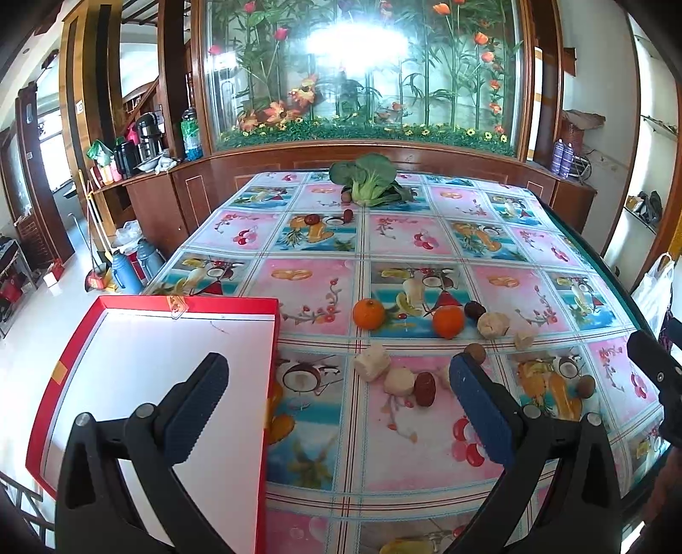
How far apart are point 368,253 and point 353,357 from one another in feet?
0.562

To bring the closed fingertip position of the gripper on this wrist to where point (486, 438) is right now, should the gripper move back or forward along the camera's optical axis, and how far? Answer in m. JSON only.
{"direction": "back", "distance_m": 0.065}

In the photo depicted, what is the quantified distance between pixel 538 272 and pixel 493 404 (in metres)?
0.368

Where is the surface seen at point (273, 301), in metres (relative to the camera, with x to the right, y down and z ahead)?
(-0.064, 0.020, 0.253)

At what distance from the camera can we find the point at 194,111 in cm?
103.8

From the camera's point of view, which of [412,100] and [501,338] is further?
[412,100]

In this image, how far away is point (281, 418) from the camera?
18.5 centimetres

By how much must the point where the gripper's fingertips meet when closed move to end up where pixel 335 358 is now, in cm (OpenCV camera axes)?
(-0.2, 3.5, 10.2)

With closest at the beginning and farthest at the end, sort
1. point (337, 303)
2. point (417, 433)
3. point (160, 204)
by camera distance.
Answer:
point (417, 433)
point (337, 303)
point (160, 204)

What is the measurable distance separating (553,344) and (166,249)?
1842 millimetres

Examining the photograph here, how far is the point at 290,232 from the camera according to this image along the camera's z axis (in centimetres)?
41.5

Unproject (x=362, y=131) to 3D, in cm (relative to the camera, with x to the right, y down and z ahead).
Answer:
(12.3, -76.3, 118.0)

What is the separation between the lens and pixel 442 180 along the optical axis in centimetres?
57.6

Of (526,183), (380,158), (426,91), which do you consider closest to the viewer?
(380,158)

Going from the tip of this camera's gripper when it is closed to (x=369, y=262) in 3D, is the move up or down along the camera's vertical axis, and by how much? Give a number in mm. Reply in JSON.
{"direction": "up", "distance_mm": 60}

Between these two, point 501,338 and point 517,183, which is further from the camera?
point 517,183

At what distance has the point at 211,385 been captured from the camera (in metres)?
0.086

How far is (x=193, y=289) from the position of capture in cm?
30.4

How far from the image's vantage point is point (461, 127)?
1.124m

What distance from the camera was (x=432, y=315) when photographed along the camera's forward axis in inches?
10.61

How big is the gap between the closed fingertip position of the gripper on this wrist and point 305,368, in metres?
0.107

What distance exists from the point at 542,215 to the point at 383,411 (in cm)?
60.4

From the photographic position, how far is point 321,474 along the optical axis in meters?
0.149

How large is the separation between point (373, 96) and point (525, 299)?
1249 millimetres

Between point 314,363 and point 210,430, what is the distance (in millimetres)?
111

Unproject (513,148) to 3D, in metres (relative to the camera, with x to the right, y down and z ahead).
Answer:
(0.997, -0.754, 1.103)

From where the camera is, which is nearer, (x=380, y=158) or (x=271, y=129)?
(x=380, y=158)
